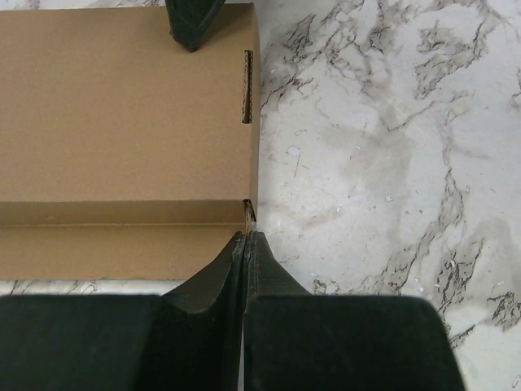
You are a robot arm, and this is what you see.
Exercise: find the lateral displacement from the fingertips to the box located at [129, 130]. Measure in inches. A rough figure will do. I'd say 2 inches left.
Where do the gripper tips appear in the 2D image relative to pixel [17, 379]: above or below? In the 2D image, the gripper tips are above pixel [17, 379].
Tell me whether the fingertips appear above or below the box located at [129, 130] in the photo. The fingertips appear below the box located at [129, 130] in the photo.
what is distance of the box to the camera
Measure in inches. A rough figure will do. Roughly 6 inches.
